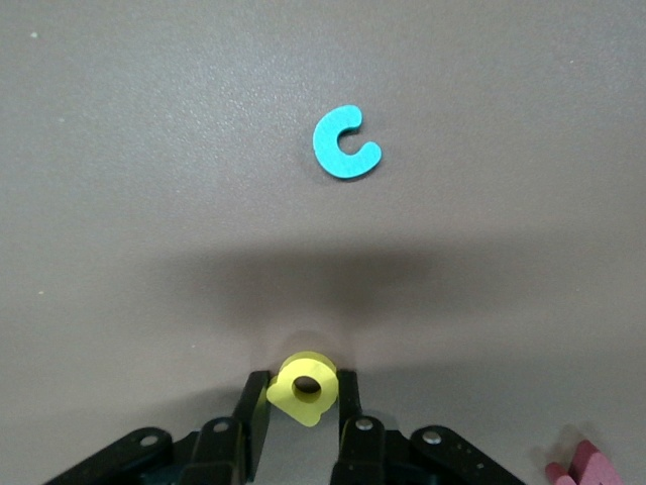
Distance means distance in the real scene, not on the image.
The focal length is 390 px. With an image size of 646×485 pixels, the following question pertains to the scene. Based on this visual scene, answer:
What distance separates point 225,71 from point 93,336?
0.11 meters

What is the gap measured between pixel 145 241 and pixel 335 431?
0.11 meters

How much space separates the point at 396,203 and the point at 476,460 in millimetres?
88

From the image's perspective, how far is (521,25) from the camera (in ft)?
0.47

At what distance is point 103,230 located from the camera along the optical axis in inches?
5.74

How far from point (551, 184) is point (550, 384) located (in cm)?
8.4

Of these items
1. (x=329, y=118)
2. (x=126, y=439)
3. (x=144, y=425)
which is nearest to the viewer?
(x=126, y=439)

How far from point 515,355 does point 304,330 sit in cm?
8.8

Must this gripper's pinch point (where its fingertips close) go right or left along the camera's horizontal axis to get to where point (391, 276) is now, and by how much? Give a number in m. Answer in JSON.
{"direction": "right", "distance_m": 0.036}

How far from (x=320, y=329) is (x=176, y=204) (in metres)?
0.07

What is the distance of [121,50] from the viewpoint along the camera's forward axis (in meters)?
0.14

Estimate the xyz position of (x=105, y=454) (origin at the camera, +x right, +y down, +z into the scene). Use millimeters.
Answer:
(-58, 55, 103)

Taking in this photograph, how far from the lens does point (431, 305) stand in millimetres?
157

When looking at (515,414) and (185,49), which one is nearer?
(185,49)

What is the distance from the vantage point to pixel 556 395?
6.52 inches

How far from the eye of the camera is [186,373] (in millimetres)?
156

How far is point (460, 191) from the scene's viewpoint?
150 millimetres

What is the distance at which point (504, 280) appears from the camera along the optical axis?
15.6 centimetres

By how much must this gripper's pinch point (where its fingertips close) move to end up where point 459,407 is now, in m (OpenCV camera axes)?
(0.067, 0.006, 0.000)

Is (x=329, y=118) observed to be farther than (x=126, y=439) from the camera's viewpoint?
Yes

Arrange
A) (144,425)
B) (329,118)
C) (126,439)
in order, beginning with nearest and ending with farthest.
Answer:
1. (126,439)
2. (329,118)
3. (144,425)

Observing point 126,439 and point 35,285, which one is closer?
point 126,439

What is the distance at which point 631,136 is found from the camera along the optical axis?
0.15 meters

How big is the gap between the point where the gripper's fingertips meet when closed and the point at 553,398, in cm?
10.8

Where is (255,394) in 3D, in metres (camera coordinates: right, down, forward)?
(-0.026, 0.054, 0.142)

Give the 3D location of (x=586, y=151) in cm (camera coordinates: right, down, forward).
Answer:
(10.1, -3.7, 15.0)

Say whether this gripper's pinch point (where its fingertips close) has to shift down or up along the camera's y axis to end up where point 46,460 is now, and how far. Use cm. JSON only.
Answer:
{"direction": "down", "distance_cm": 2.5}
